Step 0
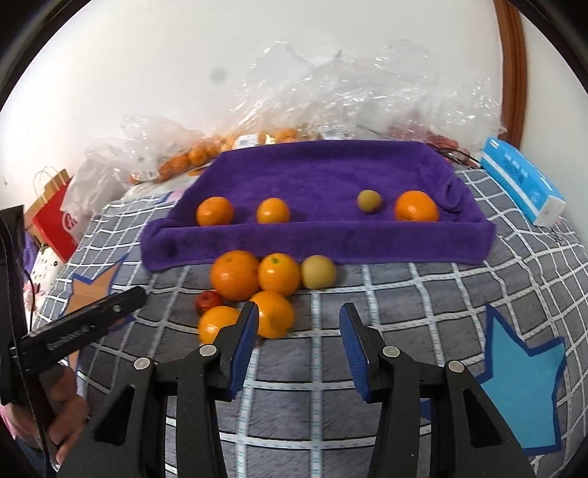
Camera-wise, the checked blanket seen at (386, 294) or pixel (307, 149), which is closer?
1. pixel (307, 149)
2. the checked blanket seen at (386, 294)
2

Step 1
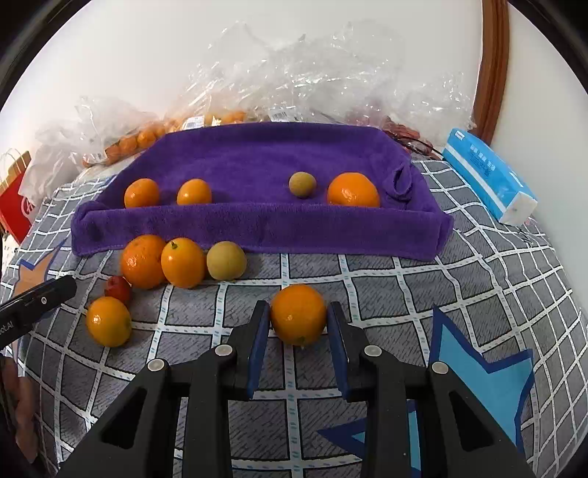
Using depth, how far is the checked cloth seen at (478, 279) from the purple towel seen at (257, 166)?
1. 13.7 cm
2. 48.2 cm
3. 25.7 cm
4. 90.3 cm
3

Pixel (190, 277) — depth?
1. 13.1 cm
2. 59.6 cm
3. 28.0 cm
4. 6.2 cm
1

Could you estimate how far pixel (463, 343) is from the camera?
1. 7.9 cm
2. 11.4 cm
2

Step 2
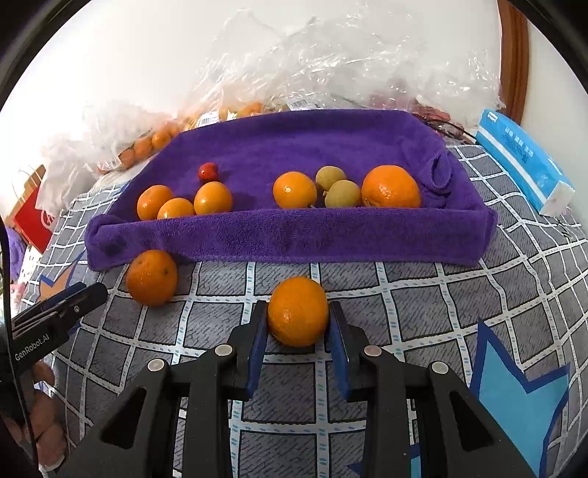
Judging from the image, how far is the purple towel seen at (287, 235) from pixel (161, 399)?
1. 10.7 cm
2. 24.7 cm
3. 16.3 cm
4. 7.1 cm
1

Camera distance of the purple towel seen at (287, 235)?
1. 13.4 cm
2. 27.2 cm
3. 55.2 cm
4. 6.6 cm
1

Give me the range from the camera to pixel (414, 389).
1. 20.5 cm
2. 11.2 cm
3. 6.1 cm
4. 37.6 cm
3

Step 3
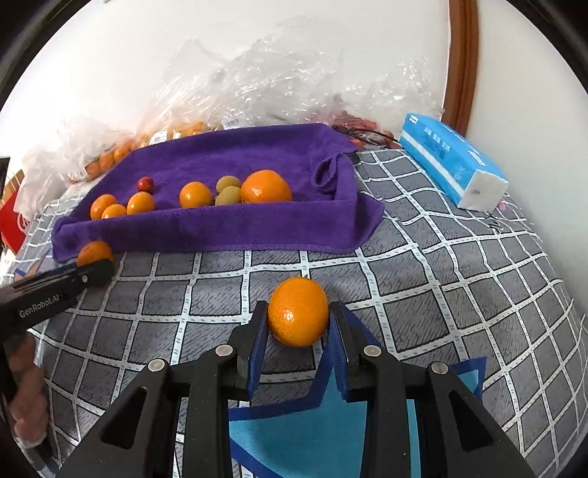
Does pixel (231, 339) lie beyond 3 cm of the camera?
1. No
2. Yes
2

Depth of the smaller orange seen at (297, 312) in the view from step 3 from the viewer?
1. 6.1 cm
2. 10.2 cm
2

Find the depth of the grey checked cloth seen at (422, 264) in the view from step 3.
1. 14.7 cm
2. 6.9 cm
1

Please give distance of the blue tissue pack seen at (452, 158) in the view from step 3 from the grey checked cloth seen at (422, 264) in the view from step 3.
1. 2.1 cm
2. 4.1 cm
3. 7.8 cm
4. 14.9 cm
4

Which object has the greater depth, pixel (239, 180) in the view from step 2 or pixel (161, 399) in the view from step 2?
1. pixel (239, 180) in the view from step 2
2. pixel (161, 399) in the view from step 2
1

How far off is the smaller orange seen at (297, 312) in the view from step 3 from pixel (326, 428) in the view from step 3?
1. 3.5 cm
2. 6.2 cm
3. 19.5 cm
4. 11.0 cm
2

